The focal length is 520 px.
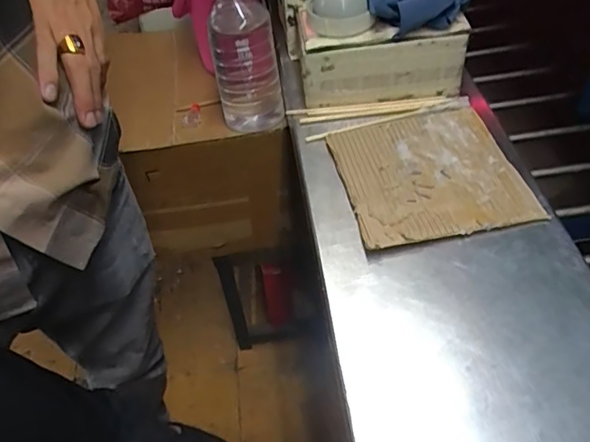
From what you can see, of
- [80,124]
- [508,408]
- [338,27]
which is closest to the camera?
[508,408]

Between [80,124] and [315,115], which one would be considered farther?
[315,115]

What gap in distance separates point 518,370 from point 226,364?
101.2 cm

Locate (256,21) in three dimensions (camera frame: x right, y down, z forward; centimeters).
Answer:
(-5.2, -26.6, 68.2)

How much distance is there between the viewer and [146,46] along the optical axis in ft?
3.125

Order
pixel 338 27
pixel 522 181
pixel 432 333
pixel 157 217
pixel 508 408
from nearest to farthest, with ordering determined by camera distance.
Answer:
pixel 508 408, pixel 432 333, pixel 522 181, pixel 338 27, pixel 157 217

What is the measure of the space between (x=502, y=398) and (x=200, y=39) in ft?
2.522

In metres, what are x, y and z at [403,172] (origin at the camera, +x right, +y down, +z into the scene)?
(0.117, -0.052, 0.562)

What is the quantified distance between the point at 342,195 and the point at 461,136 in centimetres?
16.4

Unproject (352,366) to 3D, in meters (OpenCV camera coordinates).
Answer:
(0.046, 0.117, 0.424)

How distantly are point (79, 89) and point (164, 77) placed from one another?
1.697 feet

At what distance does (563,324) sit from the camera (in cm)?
44.5

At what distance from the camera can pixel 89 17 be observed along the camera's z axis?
522 mm

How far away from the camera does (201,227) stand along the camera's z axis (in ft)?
3.046

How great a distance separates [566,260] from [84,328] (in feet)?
1.765

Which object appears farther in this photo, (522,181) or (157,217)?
(157,217)

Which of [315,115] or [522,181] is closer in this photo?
[522,181]

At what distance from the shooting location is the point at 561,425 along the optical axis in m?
0.390

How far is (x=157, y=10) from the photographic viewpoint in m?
0.990

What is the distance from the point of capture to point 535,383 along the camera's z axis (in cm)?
41.2

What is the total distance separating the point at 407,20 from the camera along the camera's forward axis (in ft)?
1.905

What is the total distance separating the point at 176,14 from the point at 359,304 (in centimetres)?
65.5

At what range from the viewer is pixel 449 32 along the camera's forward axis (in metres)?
0.596
